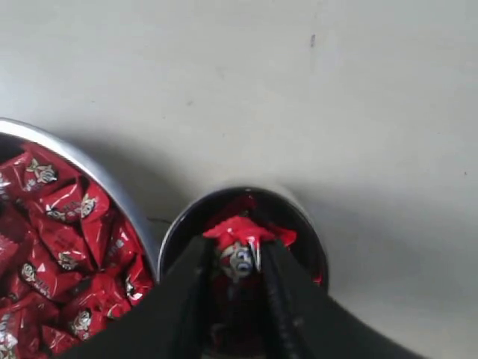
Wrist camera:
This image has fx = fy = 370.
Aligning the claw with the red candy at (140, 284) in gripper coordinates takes 0.05 metres left and 0.06 metres down.
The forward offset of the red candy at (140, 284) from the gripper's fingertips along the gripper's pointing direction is 0.06 metres.
